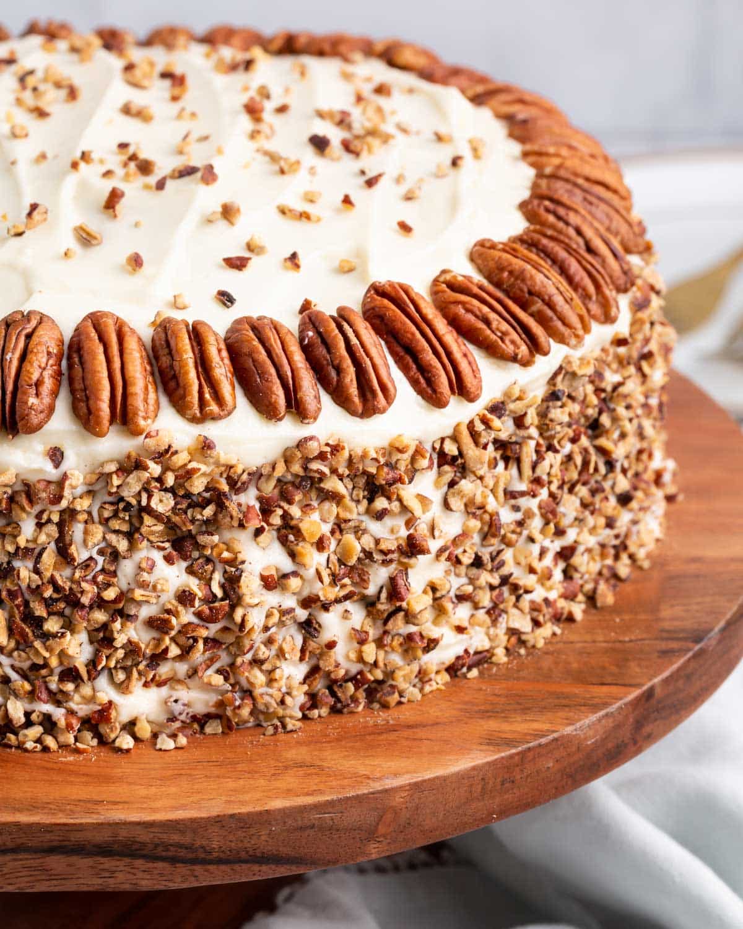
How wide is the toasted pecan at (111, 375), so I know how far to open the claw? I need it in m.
0.015 m
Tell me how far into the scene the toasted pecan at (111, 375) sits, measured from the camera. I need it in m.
0.359 m
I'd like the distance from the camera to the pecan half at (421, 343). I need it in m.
0.377 m
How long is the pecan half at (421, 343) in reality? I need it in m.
0.030 m
